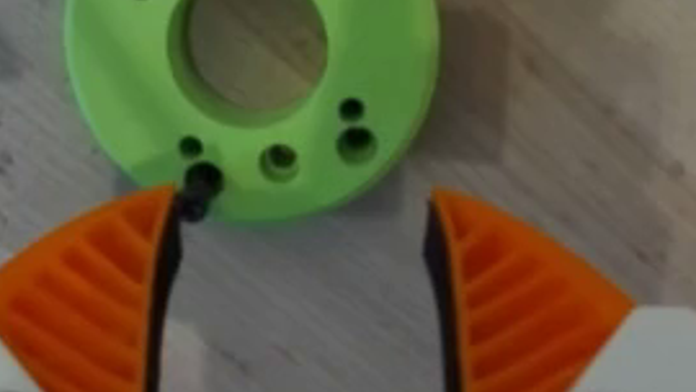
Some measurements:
Query: what's the real distance the spot at (x=385, y=88) to the spot at (x=112, y=83)
Result: Roughly 6.6cm in a straight line.
Query: depth from camera for the tiny dark screw @ (x=202, y=184)
Result: Close to 23.2cm.
Query: Which is nearest the camera out of the spot at (x=398, y=377) and the spot at (x=290, y=189)?
Result: Looks like the spot at (x=290, y=189).
Query: Range to the green disc @ (x=253, y=34)?
Result: 23.6cm from the camera.
Query: In this image, is the spot at (x=112, y=83) over 50cm away from the camera? Yes or no?
Result: no
